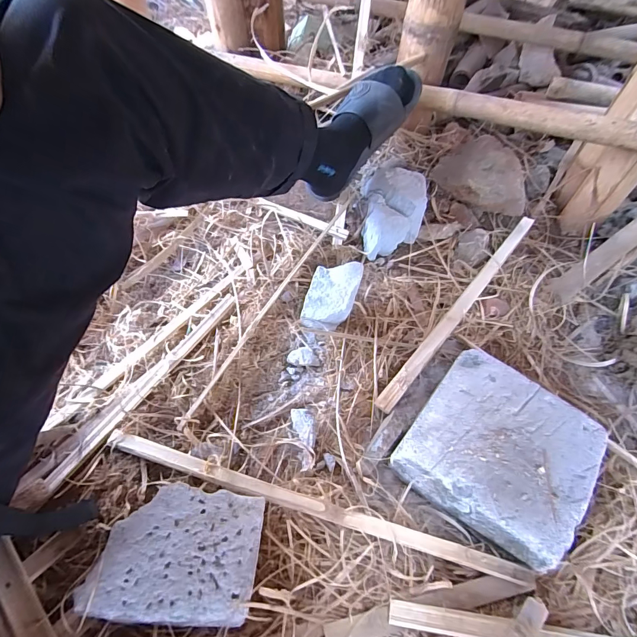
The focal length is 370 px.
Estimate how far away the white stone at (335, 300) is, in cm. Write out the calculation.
Opposite edges: (348, 262), (325, 331)
Actual size: about 11.5 cm
Apparent size = sqrt((348 - 325)^2 + (331 - 262)^2) = 73 px
Distance = focal length * actual size / apparent size = 370 * 11.5 / 73 = 58.3 cm
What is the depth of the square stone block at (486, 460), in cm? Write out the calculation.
Opposite edges: (426, 402), (588, 509)
Actual size: about 25.2 cm
Apparent size = sqrt((588 - 426)^2 + (509 - 402)^2) = 194 px
Distance = focal length * actual size / apparent size = 370 * 25.2 / 194 = 48.1 cm
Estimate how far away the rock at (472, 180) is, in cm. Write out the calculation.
Opposite edges: (429, 175), (523, 175)
Actual size: about 19.7 cm
Apparent size = 523 - 429 = 94 px
Distance = focal length * actual size / apparent size = 370 * 19.7 / 94 = 77.5 cm
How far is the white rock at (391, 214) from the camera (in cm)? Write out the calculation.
Opposite edges: (388, 167), (388, 255)
Actual size: about 17.3 cm
Apparent size = 255 - 167 = 88 px
Distance = focal length * actual size / apparent size = 370 * 17.3 / 88 = 72.7 cm
